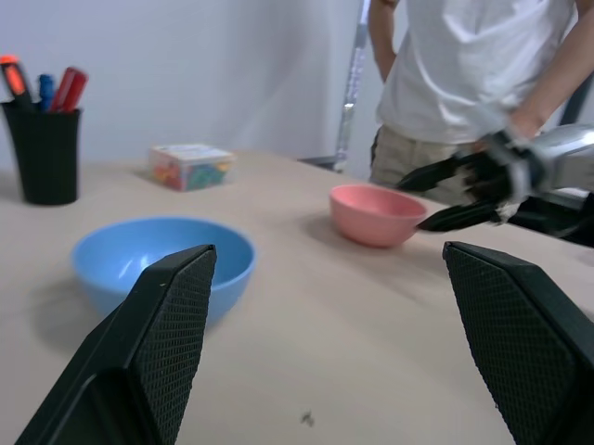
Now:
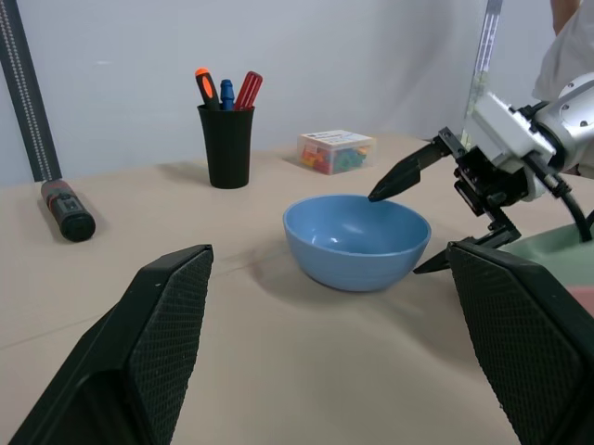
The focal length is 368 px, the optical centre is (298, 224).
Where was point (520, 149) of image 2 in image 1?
moved
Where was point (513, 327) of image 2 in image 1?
on the gripper
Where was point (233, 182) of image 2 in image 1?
[57, 197]
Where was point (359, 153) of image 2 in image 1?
[218, 170]
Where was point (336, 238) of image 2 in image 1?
hidden
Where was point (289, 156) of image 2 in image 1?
[139, 170]
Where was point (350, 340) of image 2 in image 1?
hidden
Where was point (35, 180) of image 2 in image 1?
out of view
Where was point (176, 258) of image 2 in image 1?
on the gripper
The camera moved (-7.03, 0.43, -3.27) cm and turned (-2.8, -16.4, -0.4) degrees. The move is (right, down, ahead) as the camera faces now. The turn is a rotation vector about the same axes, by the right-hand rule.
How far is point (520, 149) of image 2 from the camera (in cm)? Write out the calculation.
In image 1: it moved, so can't triangulate
Depth by eye ≈ 23.1 cm
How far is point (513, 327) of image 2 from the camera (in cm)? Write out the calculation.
In image 1: it moves with the camera, so can't triangulate
Depth by eye ≈ 7.1 cm
